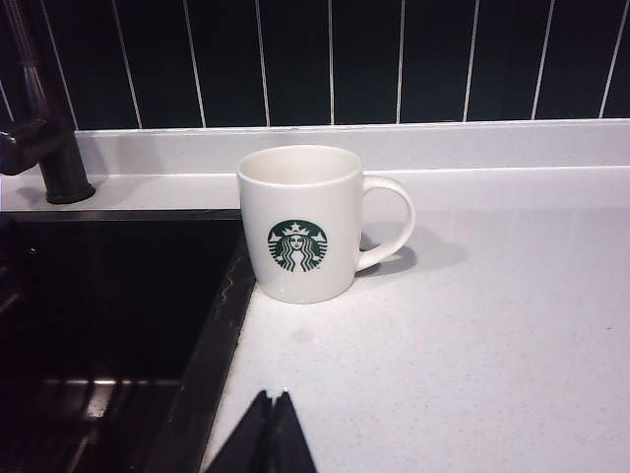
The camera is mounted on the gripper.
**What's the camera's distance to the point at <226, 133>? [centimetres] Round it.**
53

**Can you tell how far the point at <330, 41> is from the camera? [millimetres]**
495

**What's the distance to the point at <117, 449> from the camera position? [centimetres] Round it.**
44

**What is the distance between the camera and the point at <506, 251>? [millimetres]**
367

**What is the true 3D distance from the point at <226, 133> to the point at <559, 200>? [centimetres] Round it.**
37

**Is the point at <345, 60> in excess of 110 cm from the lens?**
no

